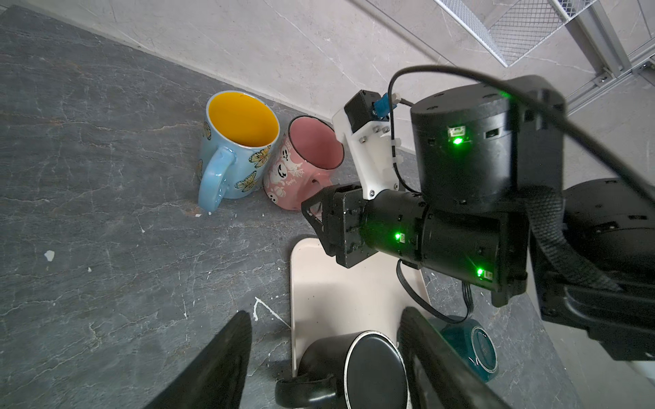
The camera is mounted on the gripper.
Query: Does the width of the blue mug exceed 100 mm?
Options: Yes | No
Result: No
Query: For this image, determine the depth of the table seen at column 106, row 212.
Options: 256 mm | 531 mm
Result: 256 mm
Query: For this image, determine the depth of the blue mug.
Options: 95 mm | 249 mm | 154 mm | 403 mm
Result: 249 mm
